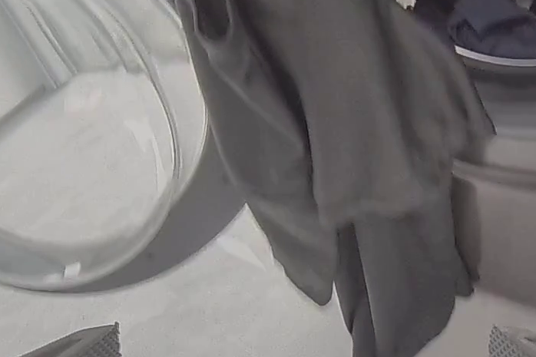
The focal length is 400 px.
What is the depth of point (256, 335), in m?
0.59
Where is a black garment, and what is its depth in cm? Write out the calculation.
Position in the image: (342, 111)
Edges: (208, 112), (396, 6)
Apparent span = √((396 − 208)² + (112 − 6)²) = 216 px
Actual span ≈ 11.8 cm
Distance from the camera = focal length × actual span / apparent span = 400 × 11.8 / 216 = 21.9 cm
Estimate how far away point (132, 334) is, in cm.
68.6
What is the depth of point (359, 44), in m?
0.19
